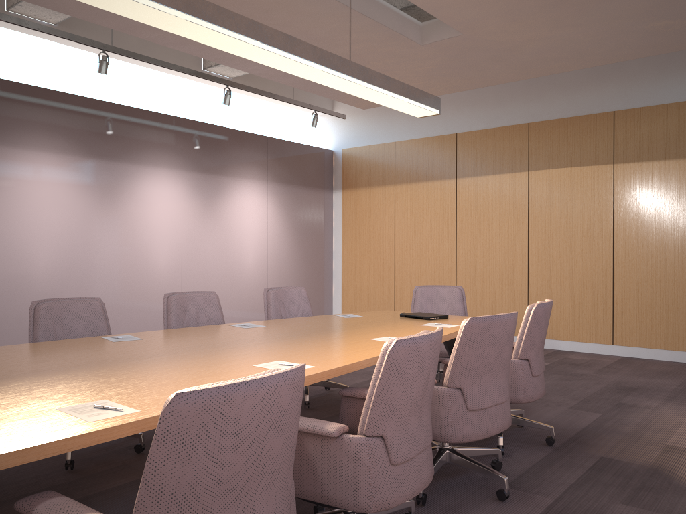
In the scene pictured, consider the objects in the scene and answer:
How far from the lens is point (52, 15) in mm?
6225

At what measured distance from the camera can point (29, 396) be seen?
209 centimetres

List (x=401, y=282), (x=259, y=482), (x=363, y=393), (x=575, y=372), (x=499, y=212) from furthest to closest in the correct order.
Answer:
(x=401, y=282) > (x=499, y=212) > (x=575, y=372) > (x=363, y=393) > (x=259, y=482)

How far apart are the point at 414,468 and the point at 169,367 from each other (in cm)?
114

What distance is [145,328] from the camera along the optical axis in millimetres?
7385

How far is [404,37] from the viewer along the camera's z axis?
5.03m

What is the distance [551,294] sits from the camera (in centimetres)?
788

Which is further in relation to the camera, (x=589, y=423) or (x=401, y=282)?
(x=401, y=282)

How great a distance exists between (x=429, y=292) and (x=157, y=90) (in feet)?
15.4

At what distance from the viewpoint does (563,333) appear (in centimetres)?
778

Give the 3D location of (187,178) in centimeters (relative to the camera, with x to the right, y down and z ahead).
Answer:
(-206, -104, 787)

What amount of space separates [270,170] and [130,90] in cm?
232

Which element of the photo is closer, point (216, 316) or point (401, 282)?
point (216, 316)

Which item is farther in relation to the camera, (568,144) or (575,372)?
(568,144)

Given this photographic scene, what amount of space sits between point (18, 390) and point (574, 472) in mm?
2912

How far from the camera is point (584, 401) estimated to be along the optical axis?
506 cm

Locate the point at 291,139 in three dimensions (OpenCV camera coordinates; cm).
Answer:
(-85, -196, 989)

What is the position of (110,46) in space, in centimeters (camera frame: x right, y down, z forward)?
(-220, -199, 562)

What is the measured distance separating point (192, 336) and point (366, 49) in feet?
10.3

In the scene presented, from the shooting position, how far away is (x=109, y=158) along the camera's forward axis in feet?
23.0

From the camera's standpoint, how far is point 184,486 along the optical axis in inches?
53.1

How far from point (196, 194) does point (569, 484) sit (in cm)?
609

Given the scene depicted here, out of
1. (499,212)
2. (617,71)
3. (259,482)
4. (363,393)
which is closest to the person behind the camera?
(259,482)
